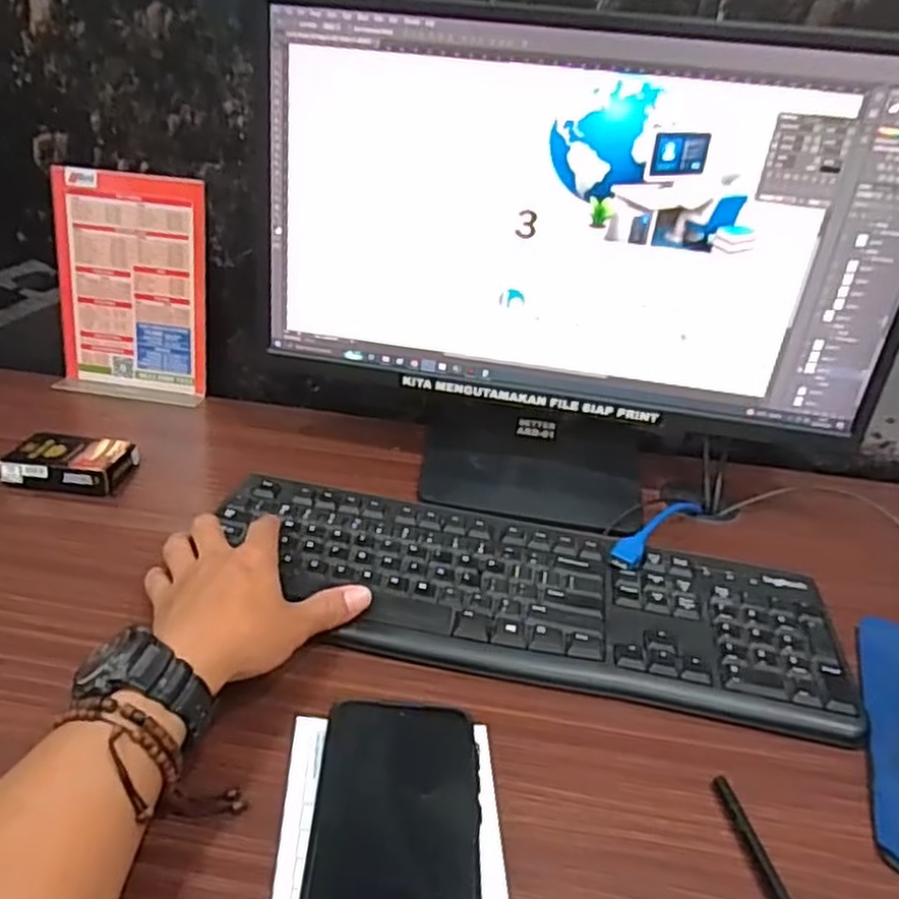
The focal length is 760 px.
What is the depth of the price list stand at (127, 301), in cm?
74.6
